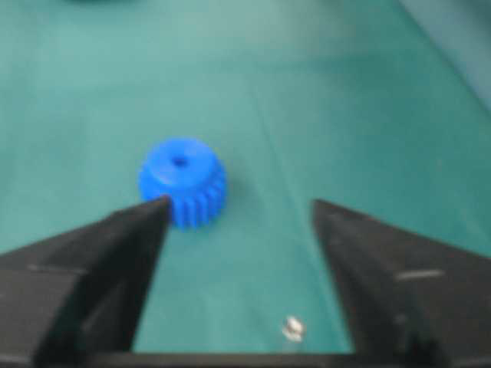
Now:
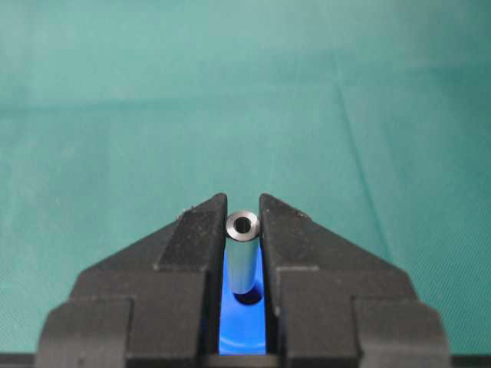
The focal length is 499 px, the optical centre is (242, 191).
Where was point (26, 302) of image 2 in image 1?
[36, 194]
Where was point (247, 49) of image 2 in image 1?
[185, 51]
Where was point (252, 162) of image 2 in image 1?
[188, 114]
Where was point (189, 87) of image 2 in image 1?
[145, 74]
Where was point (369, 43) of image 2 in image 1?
[269, 45]
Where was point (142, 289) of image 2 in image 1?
on the gripper
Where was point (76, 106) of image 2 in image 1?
[66, 87]
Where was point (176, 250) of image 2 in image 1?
on the gripper
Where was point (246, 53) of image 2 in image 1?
[185, 54]
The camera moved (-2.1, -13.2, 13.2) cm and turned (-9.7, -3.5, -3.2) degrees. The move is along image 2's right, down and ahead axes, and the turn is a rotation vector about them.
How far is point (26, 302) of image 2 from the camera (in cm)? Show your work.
Match in image 1: (36, 194)
Lens distortion: small
Without the rotation = (36, 194) rotated by (9.7, 3.5, 3.2) degrees = (71, 99)
Disparity in y = 99 - 302 = -203 px
Pixels from centre = 99 - 191 = -92 px
Depth = (focal length * move down - pixels from centre * move ahead) / disparity = (499 * (-13.2) - (-92) * 13.2) / (-203) = (-6586.8 - (-1214.4)) / (-203) = -5372.4 / (-203) = 26.5 cm
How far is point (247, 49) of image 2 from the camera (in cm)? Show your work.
Match in image 1: (185, 51)
Lens distortion: small
Without the rotation = (185, 51) rotated by (9.7, 3.5, 3.2) degrees = (224, -47)
Disparity in y = -47 - 49 = -96 px
Pixels from centre = -47 - 191 = -238 px
Depth = (focal length * move down - pixels from centre * move ahead) / disparity = (499 * (-13.2) - (-238) * 13.2) / (-96) = (-6586.8 - (-3141.6)) / (-96) = -3445.2 / (-96) = 35.9 cm
